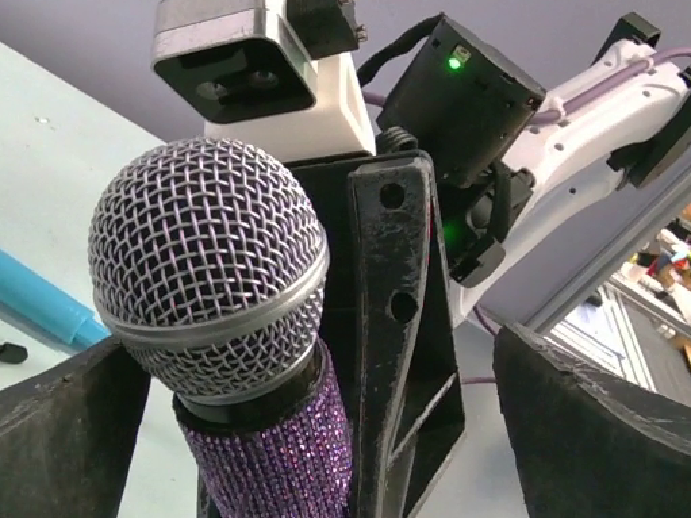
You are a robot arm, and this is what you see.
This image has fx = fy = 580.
[request] Distance of point 386,337 from the lens (centimetres)? Roughly is fine.
[reply] around 16 centimetres
[request] Distance of point 559,490 from the lens (centimetres)? Roughly is fine.
[reply] around 11 centimetres
[request] Distance of point 244,194 from the lens (centimetres)? Roughly is fine.
[reply] around 11 centimetres
[request] Distance of point 253,499 from the lens (centimetres)? Roughly is fine.
[reply] around 14 centimetres
[request] Distance of point 361,509 from the lens (centimetres)? Roughly is fine.
[reply] around 15 centimetres
